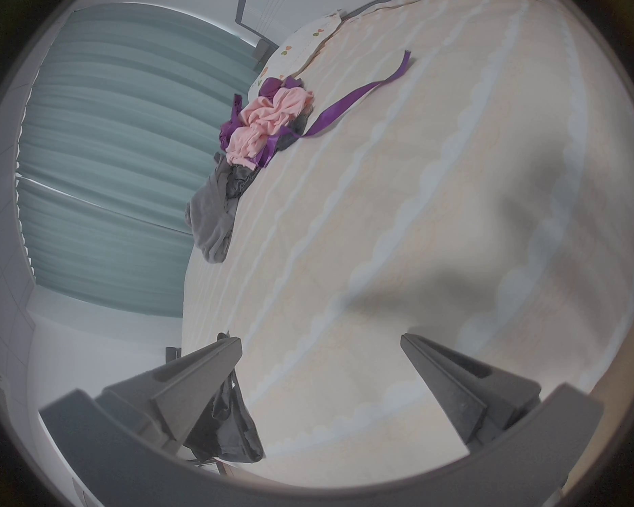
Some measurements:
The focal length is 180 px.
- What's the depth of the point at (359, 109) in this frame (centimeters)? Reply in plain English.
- About 16.4 cm from the camera.
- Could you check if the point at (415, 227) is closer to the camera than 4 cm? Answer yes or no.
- No
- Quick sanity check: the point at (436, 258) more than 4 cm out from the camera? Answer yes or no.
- Yes
